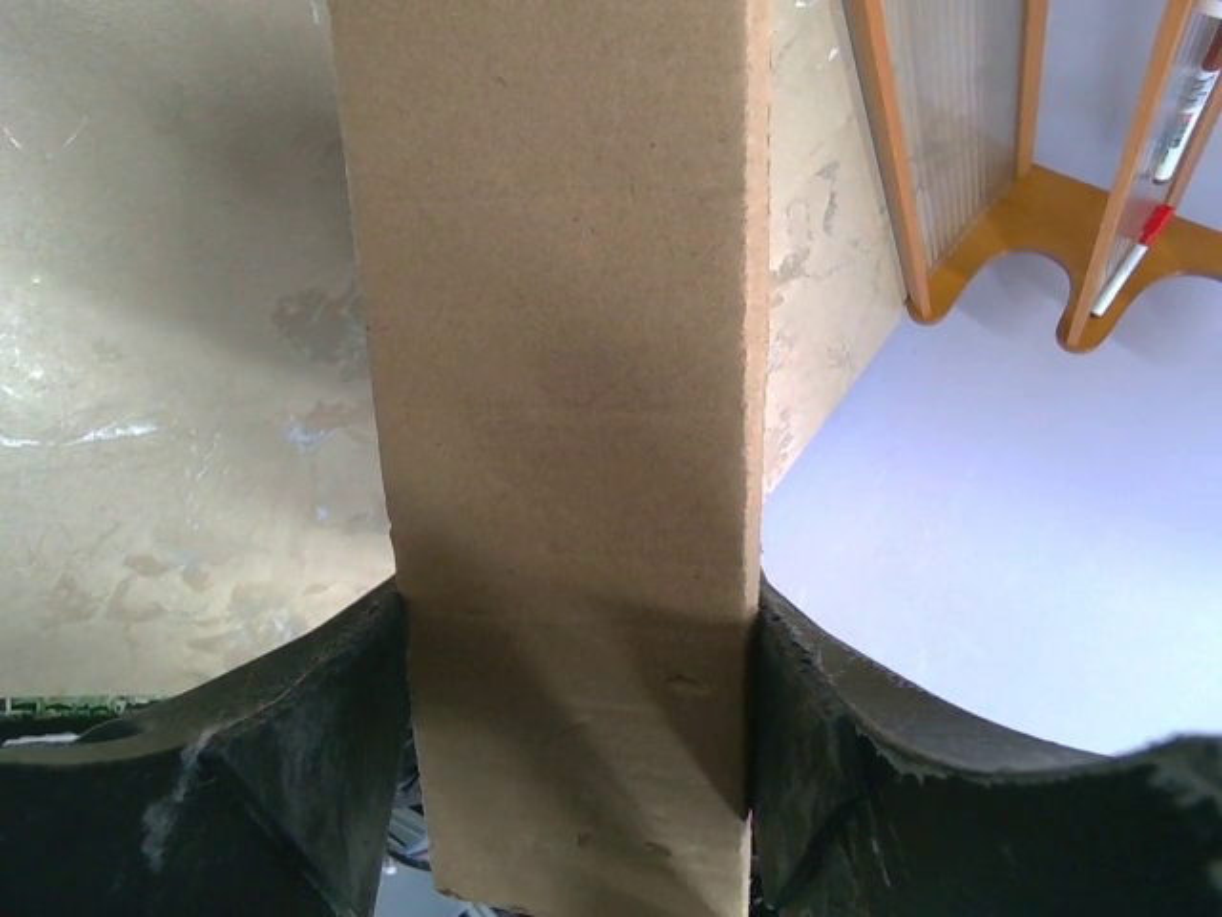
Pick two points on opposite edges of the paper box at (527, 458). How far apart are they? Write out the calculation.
Actual size ~ 6.0 cm
Opposite edges: (382, 458), (762, 458)
Size in pixels = 762 - 382 = 380 px
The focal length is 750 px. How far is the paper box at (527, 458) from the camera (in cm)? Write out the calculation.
Distance from the camera = focal length * actual size / size in pixels = 750 * 6.0 / 380 = 11.8 cm
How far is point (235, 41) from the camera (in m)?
0.215
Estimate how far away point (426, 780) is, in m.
0.136
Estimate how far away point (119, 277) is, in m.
0.228
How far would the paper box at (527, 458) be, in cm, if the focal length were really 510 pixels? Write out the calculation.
Distance from the camera = focal length * actual size / size in pixels = 510 * 6.0 / 380 = 8.1 cm
